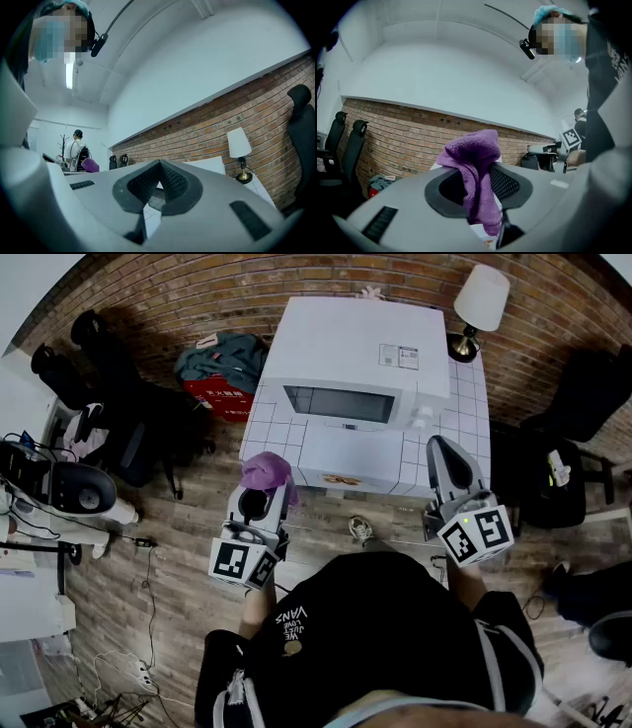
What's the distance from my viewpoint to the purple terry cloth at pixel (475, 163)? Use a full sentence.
The distance from the camera to the purple terry cloth at pixel (475, 163) comes out to 97mm.
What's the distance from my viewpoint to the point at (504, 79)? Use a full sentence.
The distance from the camera to the point at (504, 79) comes out to 1174mm.
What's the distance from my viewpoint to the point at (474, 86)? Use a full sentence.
The distance from the camera to the point at (474, 86) comes out to 887mm.
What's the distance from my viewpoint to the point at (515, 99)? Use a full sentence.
The distance from the camera to the point at (515, 99) comes out to 1119mm.
